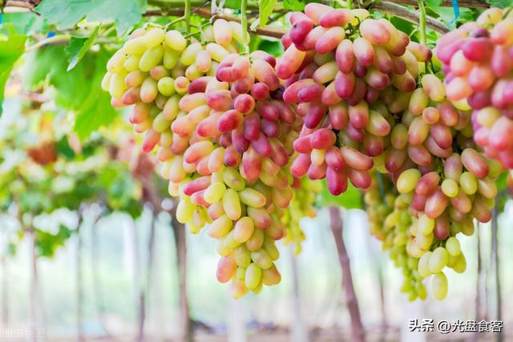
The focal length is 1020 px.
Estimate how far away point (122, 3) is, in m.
1.177
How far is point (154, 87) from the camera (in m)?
1.079
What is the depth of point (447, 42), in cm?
86.5
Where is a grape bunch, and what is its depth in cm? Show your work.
Location: (218, 142)
Opposite edges: (160, 29), (278, 282)
Apparent span = sqrt((278 - 160)^2 + (282 - 29)^2) = 279 px
True span ≈ 28.2 cm
Distance from the camera = focal length * true span / apparent span = 1020 * 28.2 / 279 = 103.1 cm
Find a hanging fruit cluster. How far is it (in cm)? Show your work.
Location: (387, 136)
Opposite edges: (308, 6), (464, 268)
Apparent span = sqrt((464 - 308)^2 + (268 - 6)^2) = 305 px
True span ≈ 28.8 cm
Distance from the camera = focal length * true span / apparent span = 1020 * 28.8 / 305 = 96.3 cm
